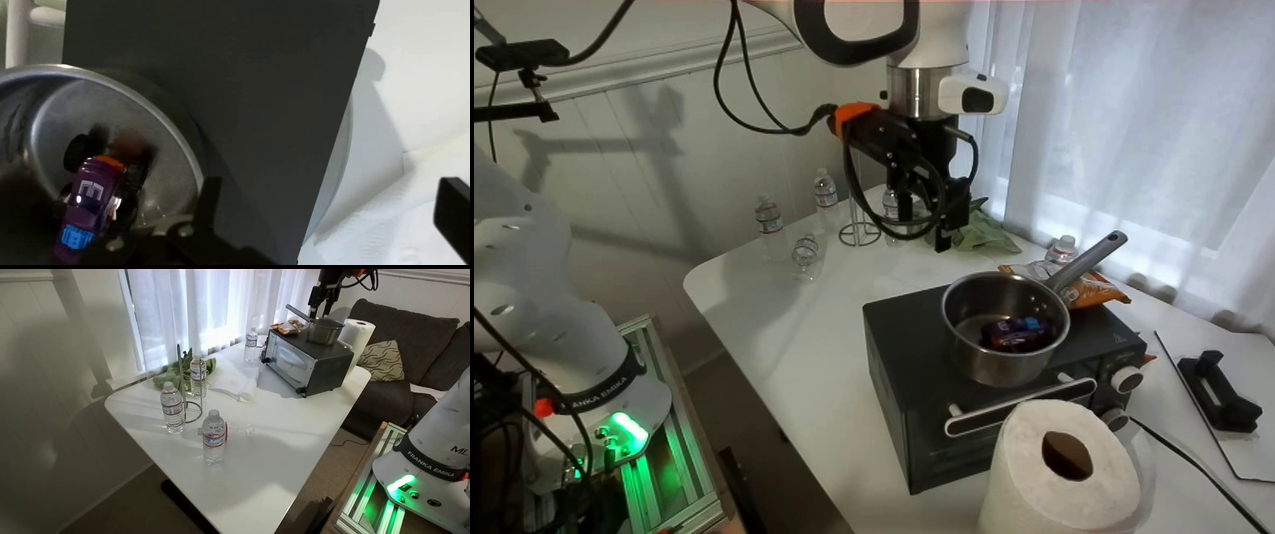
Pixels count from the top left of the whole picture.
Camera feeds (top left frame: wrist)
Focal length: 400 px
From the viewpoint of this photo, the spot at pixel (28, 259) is 25.8 cm away.
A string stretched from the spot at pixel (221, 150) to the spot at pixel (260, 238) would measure 7.8 cm.
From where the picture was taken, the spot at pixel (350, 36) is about 25.9 cm away.
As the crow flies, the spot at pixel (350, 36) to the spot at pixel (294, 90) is 5.1 cm.
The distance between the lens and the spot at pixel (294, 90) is 27.2 cm.
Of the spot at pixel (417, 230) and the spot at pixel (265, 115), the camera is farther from the spot at pixel (417, 230).
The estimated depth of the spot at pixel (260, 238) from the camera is 30.5 cm.
